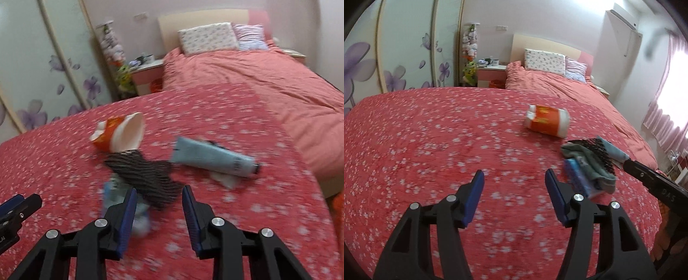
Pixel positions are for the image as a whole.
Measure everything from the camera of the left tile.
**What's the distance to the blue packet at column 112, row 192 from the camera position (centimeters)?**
~17.0 centimetres.

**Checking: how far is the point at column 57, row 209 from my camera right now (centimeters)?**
~19.7 centimetres.

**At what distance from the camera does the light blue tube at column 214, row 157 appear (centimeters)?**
~19.4 centimetres.

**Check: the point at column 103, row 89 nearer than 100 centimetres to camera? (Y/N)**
N.

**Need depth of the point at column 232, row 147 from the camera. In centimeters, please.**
~22.9 centimetres.

